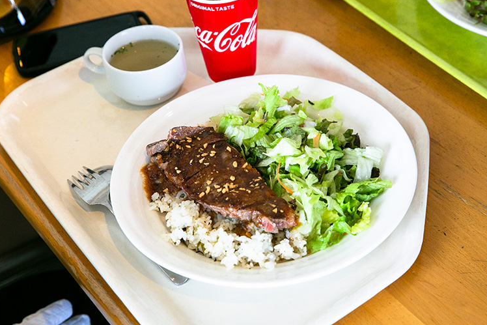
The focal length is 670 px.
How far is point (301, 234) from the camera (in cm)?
55.1
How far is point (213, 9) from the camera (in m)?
0.613
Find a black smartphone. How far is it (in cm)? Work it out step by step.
Position in the image: (68, 42)
Endpoints: (15, 62), (146, 15)
Size in the image = √((146 - 15)² + (62 - 15)²) = 139 px
True size ≈ 15.7 cm
Distance from the camera = focal length × true size / size in the image = 670 × 15.7 / 139 = 75.7 cm
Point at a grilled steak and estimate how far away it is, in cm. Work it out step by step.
Position in the image: (219, 177)
Endpoints: (161, 141), (292, 226)
Size in the image = √((292 - 161)² + (226 - 141)²) = 156 px
True size ≈ 13.4 cm
Distance from the camera = focal length × true size / size in the image = 670 × 13.4 / 156 = 57.6 cm
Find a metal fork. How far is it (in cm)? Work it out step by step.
Position in the image: (99, 195)
Endpoints: (79, 170), (181, 284)
Size in the image = √((181 - 79)² + (284 - 170)²) = 153 px
True size ≈ 13.8 cm
Distance from the camera = focal length × true size / size in the image = 670 × 13.8 / 153 = 60.4 cm
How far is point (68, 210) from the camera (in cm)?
60.4
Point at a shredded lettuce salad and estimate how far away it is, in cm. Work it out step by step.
Position in the image: (308, 161)
Endpoints: (245, 99), (368, 225)
Size in the image = √((368 - 245)² + (225 - 99)²) = 176 px
True size ≈ 15.3 cm
Distance from the camera = focal length × true size / size in the image = 670 × 15.3 / 176 = 58.2 cm
